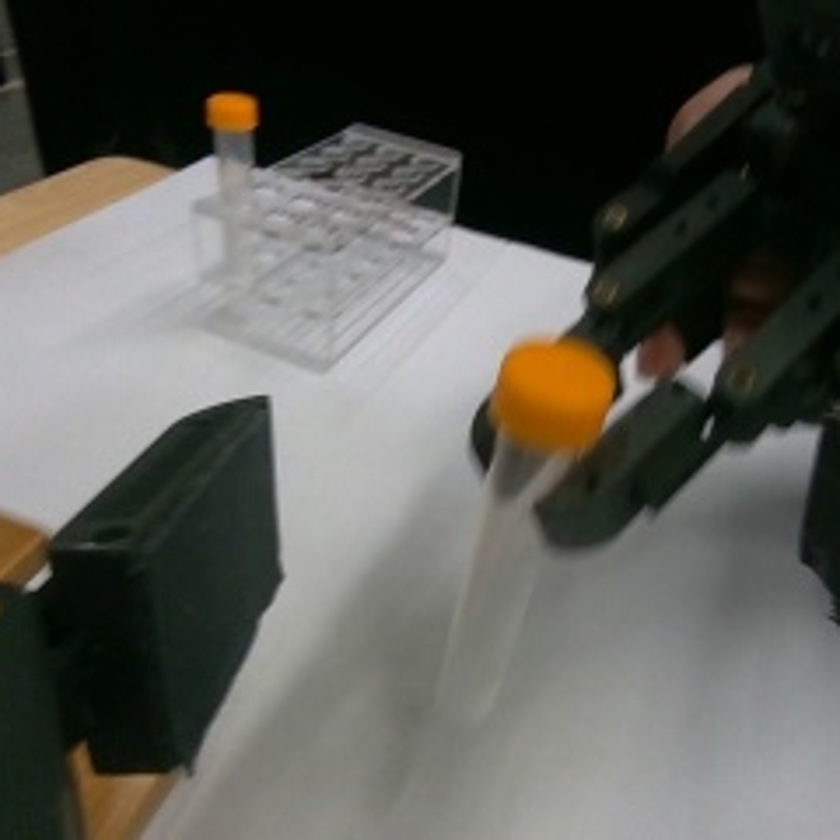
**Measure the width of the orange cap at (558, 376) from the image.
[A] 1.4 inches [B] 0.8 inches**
[B]

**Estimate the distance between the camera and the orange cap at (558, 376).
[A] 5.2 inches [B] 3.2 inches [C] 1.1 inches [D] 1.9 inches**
[A]

